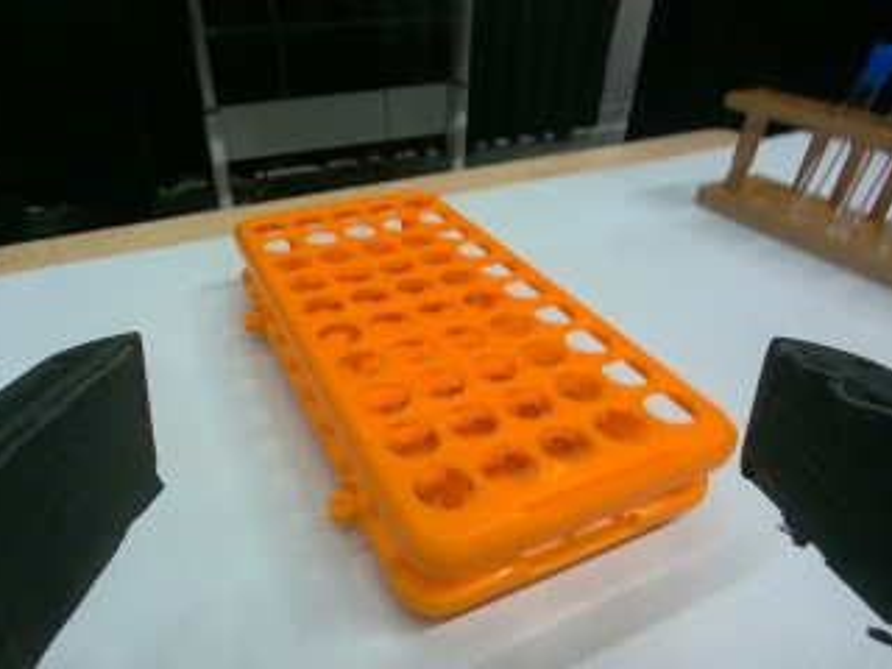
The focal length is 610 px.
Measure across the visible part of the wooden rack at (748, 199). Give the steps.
Real size: about 8.9 cm
Opposite edges: (838, 259), (881, 118)
Size in pixels = sqrt((881 - 838)^2 + (259 - 118)^2) = 147 px
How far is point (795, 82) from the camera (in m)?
1.132
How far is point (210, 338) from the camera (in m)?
0.333
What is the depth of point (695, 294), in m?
0.372
